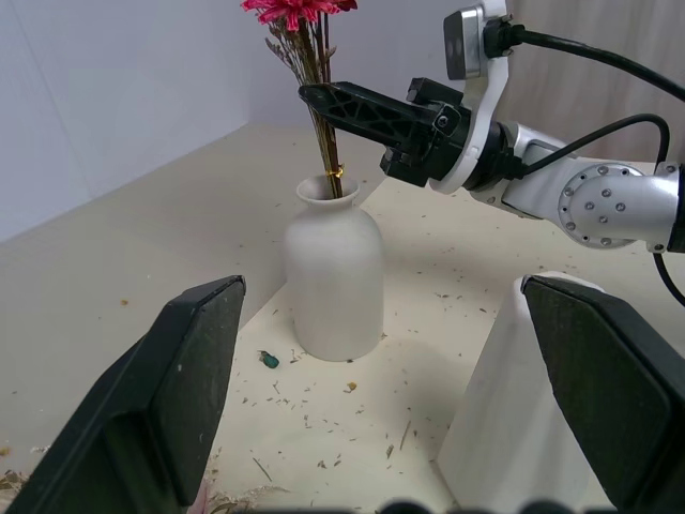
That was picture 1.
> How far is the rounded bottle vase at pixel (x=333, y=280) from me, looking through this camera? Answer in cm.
30.1 centimetres
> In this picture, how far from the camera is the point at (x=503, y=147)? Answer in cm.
27.5 centimetres
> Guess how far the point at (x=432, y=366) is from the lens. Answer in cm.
33.7 centimetres
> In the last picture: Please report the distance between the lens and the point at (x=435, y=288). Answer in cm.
41.9 centimetres
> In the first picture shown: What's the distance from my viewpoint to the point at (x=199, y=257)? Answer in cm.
49.8 centimetres
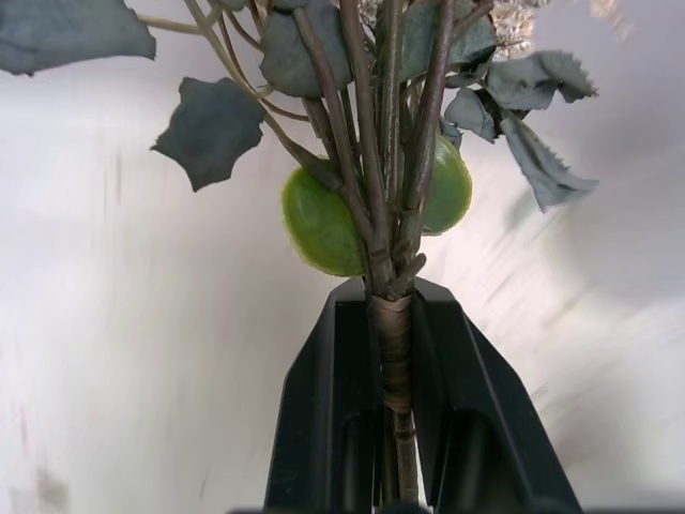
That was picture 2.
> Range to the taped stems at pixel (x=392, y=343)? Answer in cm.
8.3 centimetres
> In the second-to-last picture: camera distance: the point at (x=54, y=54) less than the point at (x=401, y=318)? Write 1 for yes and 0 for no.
0
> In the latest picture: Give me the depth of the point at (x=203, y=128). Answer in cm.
8.8 centimetres
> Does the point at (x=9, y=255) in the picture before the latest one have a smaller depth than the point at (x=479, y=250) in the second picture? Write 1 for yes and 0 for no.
0
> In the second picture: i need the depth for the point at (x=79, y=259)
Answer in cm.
19.8 centimetres
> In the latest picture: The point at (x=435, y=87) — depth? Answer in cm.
7.7 centimetres
